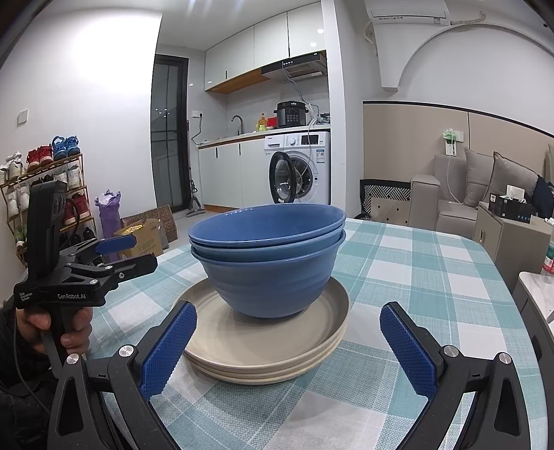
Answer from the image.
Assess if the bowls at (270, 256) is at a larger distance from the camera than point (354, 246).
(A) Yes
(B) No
B
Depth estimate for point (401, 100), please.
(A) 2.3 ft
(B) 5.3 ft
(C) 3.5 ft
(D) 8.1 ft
B
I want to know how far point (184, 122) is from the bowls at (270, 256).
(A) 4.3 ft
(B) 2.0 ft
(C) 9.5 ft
C
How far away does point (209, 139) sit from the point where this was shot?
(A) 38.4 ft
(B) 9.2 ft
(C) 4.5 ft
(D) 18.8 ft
B
